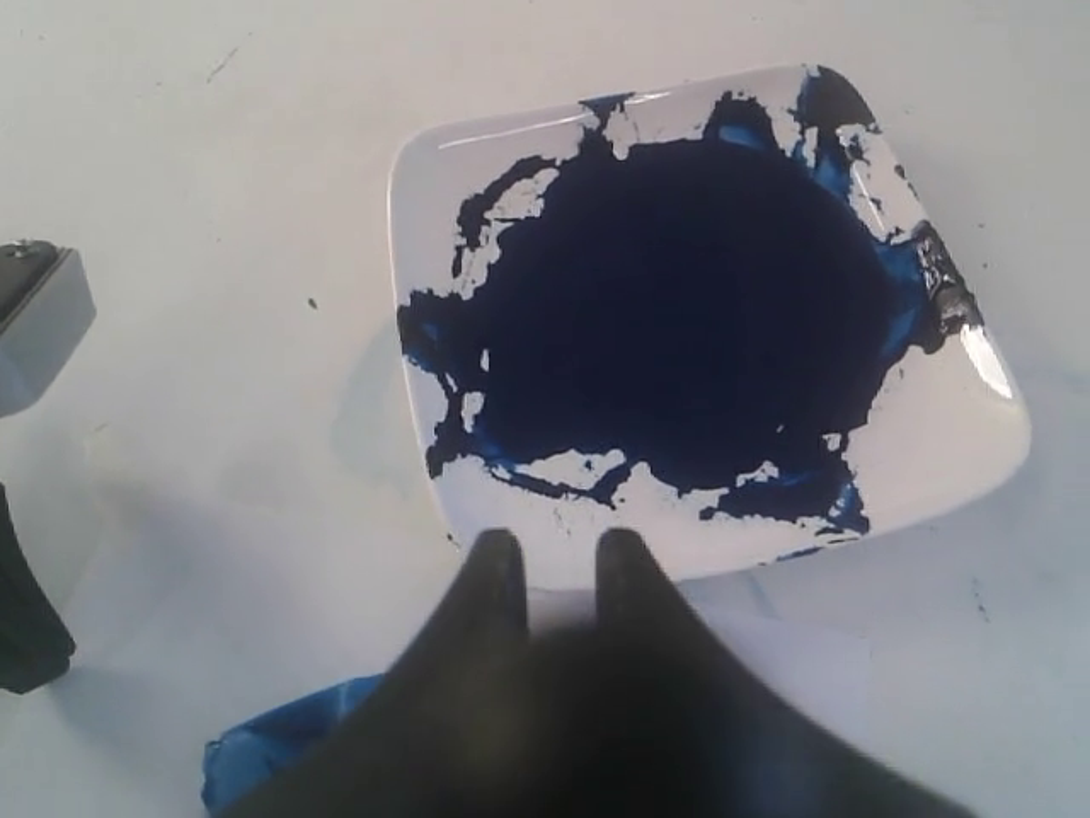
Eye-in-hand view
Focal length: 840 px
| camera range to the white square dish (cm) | 32.7 |
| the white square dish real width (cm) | 24.1 |
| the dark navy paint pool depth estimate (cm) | 37.3 |
